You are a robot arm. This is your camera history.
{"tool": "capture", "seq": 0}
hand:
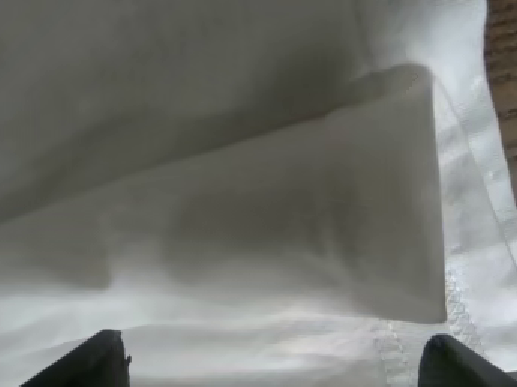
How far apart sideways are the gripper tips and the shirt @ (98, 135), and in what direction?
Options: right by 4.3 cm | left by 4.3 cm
left by 4.3 cm
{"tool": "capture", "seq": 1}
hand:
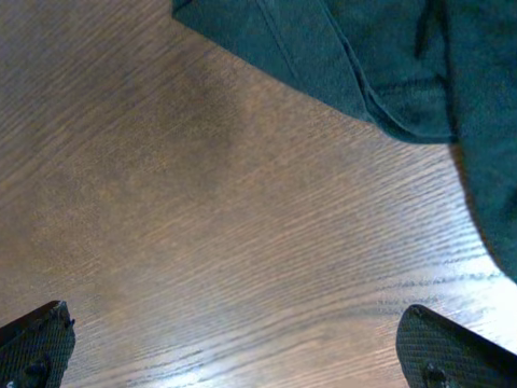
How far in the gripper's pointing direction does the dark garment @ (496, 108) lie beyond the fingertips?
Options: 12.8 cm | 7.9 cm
7.9 cm
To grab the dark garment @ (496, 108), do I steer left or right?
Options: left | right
right
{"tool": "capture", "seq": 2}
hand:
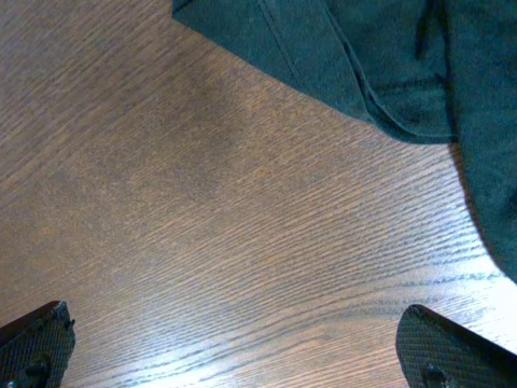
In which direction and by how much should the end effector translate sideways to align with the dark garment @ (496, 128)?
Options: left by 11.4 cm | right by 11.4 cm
right by 11.4 cm
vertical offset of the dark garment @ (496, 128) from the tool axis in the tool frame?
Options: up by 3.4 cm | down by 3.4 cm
up by 3.4 cm
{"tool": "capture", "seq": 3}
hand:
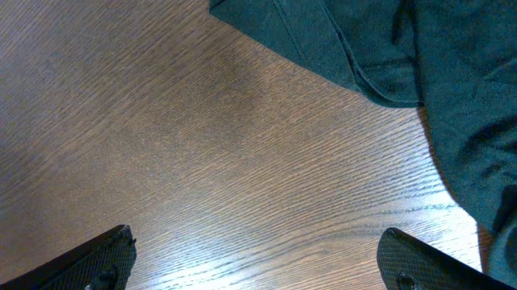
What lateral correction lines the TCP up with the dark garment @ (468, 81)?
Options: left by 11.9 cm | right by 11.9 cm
right by 11.9 cm
